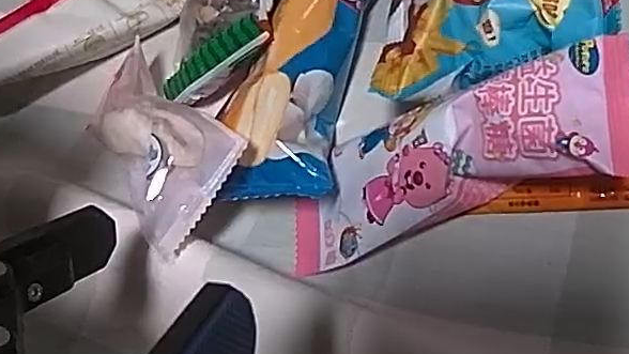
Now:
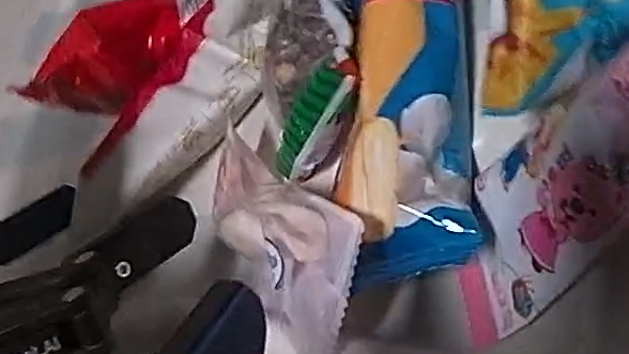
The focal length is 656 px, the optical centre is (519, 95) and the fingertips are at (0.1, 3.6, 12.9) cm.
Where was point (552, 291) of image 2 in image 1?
[376, 241]
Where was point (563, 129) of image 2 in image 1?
[424, 121]
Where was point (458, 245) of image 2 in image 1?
[312, 187]
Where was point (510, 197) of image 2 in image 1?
[363, 163]
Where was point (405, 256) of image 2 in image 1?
[264, 184]
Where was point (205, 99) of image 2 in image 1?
[117, 13]
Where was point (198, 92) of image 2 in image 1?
[112, 5]
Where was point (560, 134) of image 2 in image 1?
[421, 123]
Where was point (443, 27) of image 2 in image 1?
[345, 25]
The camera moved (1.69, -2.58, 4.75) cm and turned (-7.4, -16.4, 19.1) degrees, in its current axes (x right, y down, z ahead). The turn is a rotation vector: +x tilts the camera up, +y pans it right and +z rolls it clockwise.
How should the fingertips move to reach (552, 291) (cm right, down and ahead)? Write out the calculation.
Same point in image 1: (376, 241)
Lens distortion: small
Corrected for the turn = (376, 241) rotated by (7.4, 16.4, -19.1) degrees = (604, 160)
Disparity in y = 160 − 291 = -131 px
Pixels from centre = 160 − 95 = 65 px
Depth = (focal length × move down − pixels from centre × move ahead) ÷ disparity = (656 × (-2.58) − 65 × 4.75) ÷ (-131) = (-1692.48 − 308.75) ÷ (-131) = -2001.23 ÷ (-131) = 15.3 cm
Right of the camera = (x − centre x) × depth ÷ focal length = (552 − 519) × 15.3 ÷ 656 = 0.8 cm
Down from the camera = (y − centre y) × depth ÷ focal length = (291 − 95) × 15.3 ÷ 656 = 4.6 cm
From the fingertips = (right, down, depth) − fingertips = (0.8, 4.6, 15.3) − (0.1, 3.6, 12.9) = (0.7, 1.0, 2.4) cm
If I closed now, would that point be between the fingertips? no
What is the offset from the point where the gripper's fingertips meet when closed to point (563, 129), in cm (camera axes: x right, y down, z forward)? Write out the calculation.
Same point in image 1: (424, 121)
Lens distortion: small
Corrected for the turn = (424, 121) rotated by (7.4, 16.4, -19.1) degrees = (609, 36)
Disparity in y = 36 − 129 = -93 px
Pixels from centre = 36 − 95 = -59 px
Depth = (focal length × move down − pixels from centre × move ahead) ÷ disparity = (656 × (-2.58) − (-59) × 4.75) ÷ (-93) = (-1692.48 − (-280.25)) ÷ (-93) = -1412.23 ÷ (-93) = 15.2 cm
Right of the camera = (x − centre x) × depth ÷ focal length = (563 − 519) × 15.2 ÷ 656 = 1.0 cm
Down from the camera = (y − centre y) × depth ÷ focal length = (129 − 95) × 15.2 ÷ 656 = 0.8 cm
From the fingertips = (right, down, depth) − fingertips = (1.0, 0.8, 15.2) − (0.1, 3.6, 12.9) = (0.9, -2.8, 2.3) cm
If I closed now, would that point be between the fingertips? no
